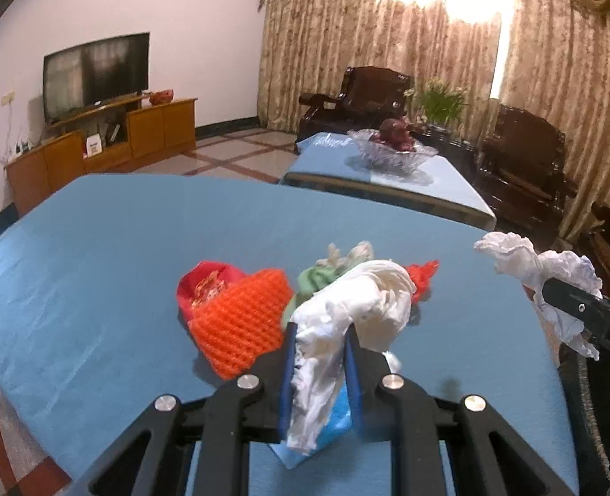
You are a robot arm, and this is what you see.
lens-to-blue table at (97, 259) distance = 35.2 centimetres
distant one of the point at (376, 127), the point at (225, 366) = the point at (376, 127)
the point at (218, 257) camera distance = 37.4 centimetres
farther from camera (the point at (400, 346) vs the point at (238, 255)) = the point at (238, 255)
